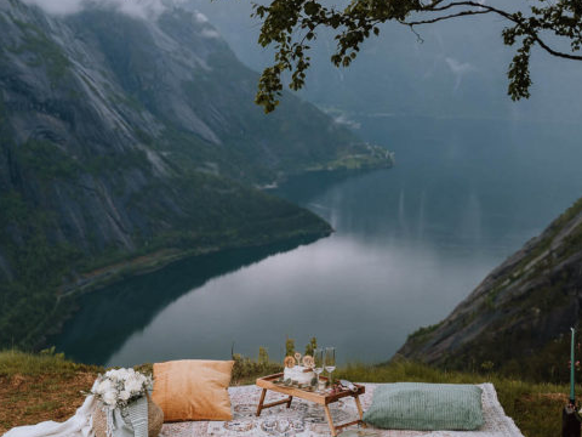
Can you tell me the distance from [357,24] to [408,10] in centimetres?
93

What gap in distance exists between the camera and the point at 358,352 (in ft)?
268

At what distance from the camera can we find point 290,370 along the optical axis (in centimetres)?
1094

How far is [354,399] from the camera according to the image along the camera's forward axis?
1154cm

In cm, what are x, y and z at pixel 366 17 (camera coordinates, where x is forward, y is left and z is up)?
(1101, -121, 325)

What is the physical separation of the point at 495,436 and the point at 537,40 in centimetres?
612

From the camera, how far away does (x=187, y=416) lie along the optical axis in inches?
438

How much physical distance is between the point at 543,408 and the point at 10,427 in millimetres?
8353

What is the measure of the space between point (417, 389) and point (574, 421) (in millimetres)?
2184

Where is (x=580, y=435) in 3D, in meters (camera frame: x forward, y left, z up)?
(9.68, -3.78, -2.81)

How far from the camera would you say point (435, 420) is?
1041 centimetres

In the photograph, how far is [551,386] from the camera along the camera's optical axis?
1267cm

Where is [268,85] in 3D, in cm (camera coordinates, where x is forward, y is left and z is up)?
(1095, 37, 214)

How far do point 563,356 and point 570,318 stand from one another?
8224 mm

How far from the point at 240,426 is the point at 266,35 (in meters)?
5.95

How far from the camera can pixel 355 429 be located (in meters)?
10.5

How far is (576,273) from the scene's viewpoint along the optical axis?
43584 mm

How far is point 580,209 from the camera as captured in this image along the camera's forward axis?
63582mm
